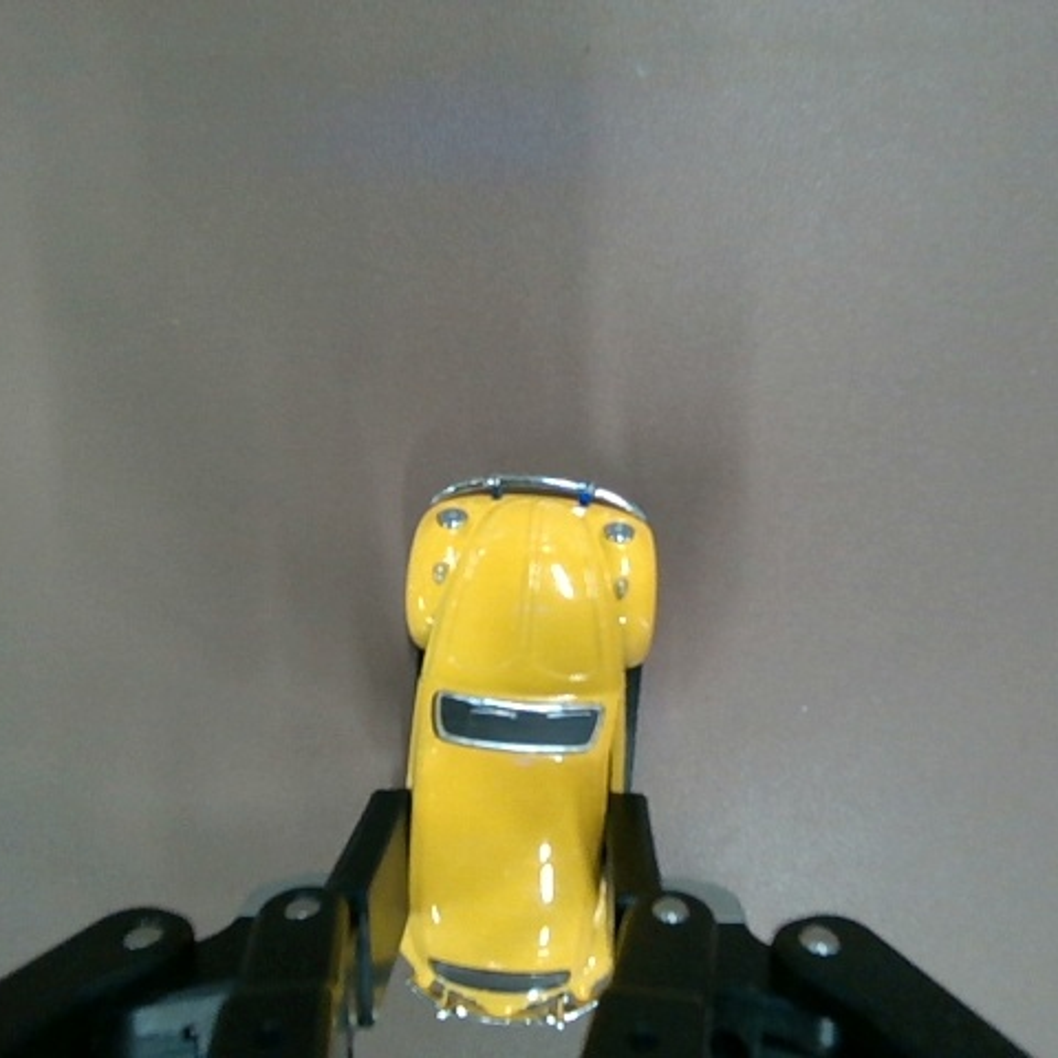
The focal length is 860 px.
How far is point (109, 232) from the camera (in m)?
0.172
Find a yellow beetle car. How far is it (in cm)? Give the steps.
Pixel: (532, 571)
Edges: (413, 740), (631, 758)
Apparent size = sqrt((631 - 413)^2 + (758 - 740)^2) = 219 px
True size ≈ 3.9 cm
Distance from the camera = focal length * true size / apparent size = 860 * 3.9 / 219 = 15.3 cm
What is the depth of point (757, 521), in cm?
17.6
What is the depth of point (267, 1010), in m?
0.091
